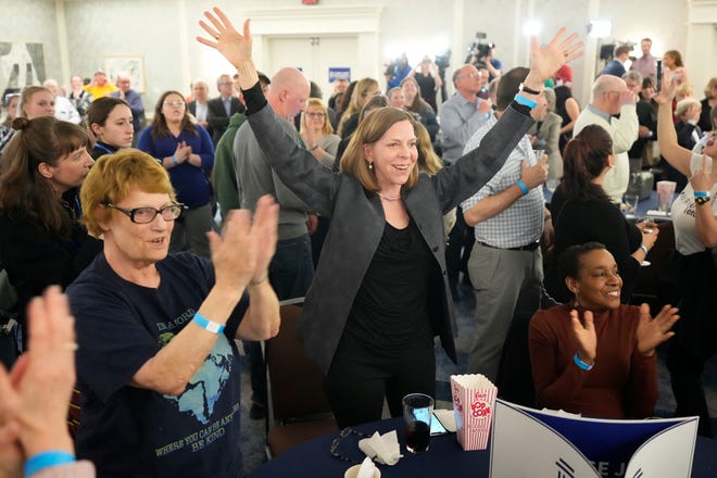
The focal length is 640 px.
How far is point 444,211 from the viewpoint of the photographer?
2.33 m

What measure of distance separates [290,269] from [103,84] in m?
7.40

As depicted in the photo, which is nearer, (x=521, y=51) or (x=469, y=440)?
(x=469, y=440)

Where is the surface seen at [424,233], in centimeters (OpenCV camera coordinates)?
(22, -2, 213)

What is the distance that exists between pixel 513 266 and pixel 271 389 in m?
1.27

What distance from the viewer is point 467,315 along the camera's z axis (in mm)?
4609

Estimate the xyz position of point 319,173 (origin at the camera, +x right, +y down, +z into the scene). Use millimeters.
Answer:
(-129, -220, 2152)

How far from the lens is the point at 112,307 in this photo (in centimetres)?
143

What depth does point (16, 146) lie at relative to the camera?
8.40 feet

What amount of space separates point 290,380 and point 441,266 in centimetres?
75

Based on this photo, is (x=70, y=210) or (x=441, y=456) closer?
(x=441, y=456)

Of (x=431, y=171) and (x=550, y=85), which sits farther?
(x=550, y=85)

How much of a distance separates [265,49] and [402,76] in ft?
12.9

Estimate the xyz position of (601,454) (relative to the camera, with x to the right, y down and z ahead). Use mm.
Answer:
(475, 421, 1257)

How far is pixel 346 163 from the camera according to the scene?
86.4 inches

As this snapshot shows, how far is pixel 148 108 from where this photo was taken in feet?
42.5

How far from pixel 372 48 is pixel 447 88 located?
1.54 m

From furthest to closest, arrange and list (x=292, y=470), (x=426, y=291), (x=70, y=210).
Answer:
(x=70, y=210) → (x=426, y=291) → (x=292, y=470)

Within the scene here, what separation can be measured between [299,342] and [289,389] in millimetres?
313

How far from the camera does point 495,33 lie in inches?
440

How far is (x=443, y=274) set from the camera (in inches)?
85.3

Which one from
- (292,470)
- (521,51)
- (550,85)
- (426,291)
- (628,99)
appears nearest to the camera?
(292,470)

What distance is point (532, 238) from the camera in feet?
9.84
